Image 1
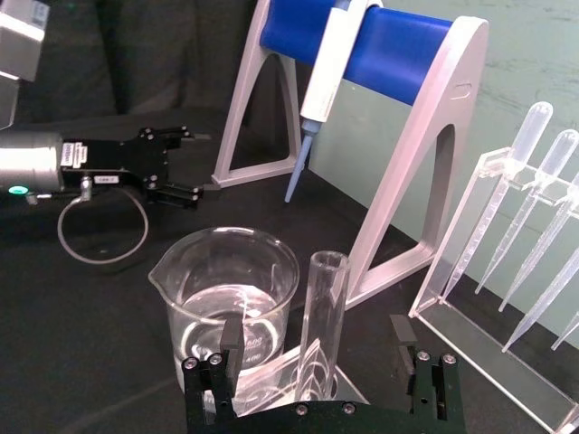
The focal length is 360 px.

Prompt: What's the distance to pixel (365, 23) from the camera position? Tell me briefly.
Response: 0.335 m from the camera.

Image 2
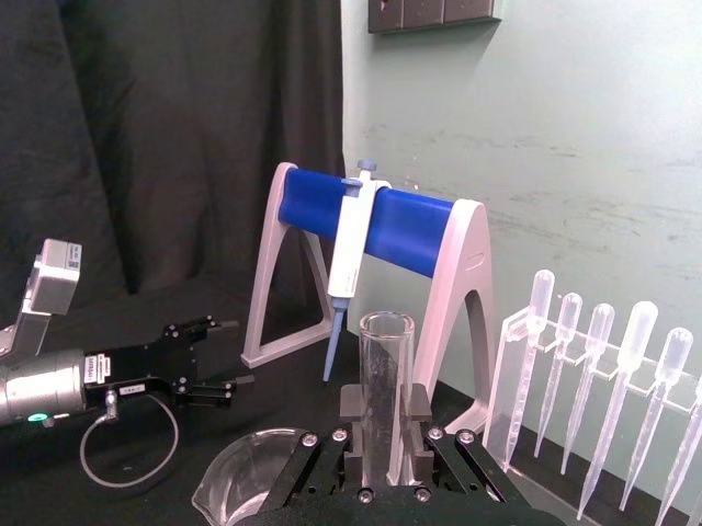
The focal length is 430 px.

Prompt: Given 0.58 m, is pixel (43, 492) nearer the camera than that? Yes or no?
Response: yes

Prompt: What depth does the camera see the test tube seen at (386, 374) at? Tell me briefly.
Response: 0.139 m, roughly.

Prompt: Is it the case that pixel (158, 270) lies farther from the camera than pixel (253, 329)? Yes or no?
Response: yes

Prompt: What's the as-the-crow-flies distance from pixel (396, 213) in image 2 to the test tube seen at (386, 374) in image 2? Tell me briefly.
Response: I get 0.293 m.

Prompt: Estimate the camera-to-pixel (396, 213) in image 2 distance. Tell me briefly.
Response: Pixel (396, 213) in image 2 sits about 0.418 m away.

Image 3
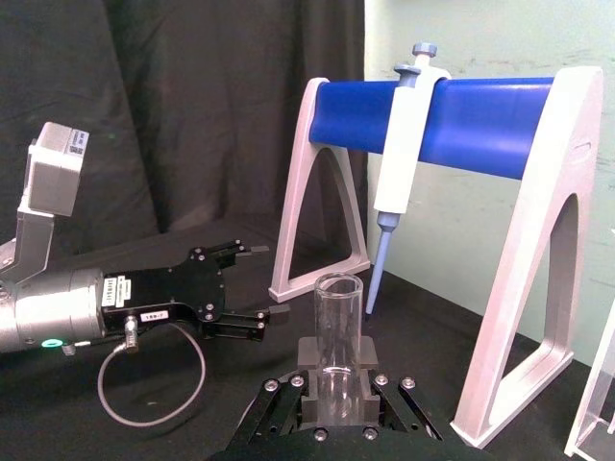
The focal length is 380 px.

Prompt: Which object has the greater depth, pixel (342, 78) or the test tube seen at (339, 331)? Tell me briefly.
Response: Pixel (342, 78).

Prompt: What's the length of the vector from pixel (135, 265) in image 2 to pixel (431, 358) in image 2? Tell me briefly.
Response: Around 0.648 m, point to point.

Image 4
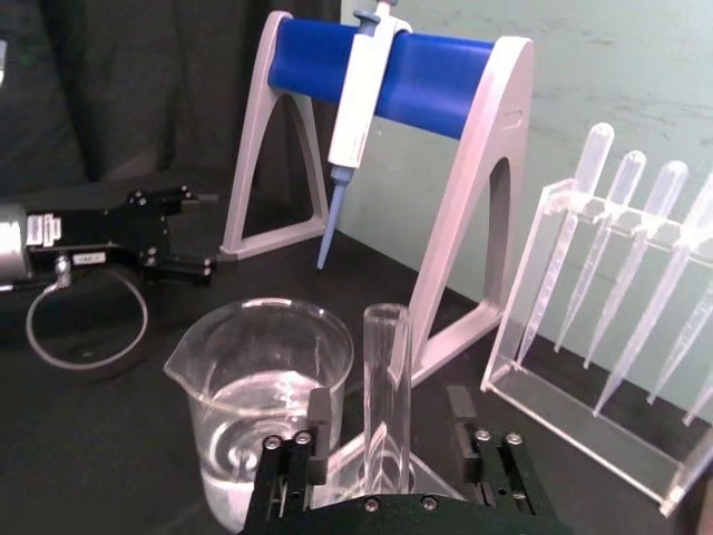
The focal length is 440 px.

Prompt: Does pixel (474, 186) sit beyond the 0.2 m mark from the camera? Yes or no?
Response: yes

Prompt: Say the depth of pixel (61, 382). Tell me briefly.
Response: Approximately 0.361 m.

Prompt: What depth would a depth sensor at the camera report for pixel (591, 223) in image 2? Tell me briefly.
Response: Looks like 0.669 m.

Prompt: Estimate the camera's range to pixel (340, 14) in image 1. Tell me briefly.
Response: Approximately 0.320 m.

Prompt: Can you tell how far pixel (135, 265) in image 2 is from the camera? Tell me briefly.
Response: It's 0.812 m away.

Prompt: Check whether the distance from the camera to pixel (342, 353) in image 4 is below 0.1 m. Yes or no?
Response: no

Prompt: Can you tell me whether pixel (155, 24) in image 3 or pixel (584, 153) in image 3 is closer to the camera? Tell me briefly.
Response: Pixel (584, 153) in image 3, it seems.

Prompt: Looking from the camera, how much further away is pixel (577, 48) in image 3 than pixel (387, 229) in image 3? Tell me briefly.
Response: by 0.214 m

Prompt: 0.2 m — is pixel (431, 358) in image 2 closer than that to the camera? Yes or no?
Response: no

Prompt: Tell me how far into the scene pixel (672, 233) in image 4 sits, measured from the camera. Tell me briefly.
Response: It's roughly 0.264 m from the lens.

